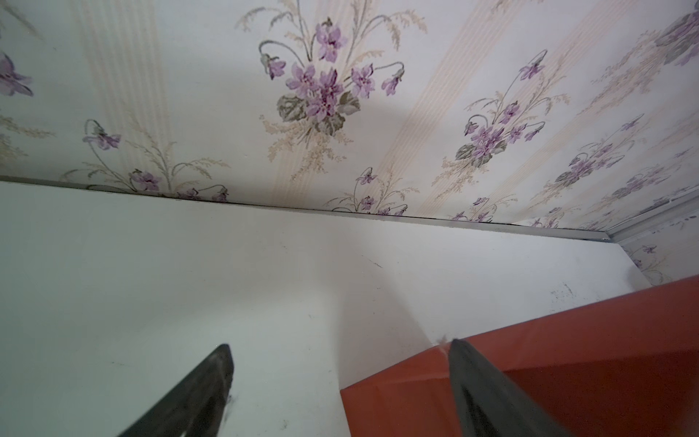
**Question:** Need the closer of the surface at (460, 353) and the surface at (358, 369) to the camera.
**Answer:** The surface at (460, 353).

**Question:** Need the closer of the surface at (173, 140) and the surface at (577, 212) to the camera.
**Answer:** The surface at (173, 140).

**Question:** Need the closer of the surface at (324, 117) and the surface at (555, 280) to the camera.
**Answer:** The surface at (324, 117).

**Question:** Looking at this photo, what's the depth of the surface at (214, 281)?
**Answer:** ~202 millimeters.

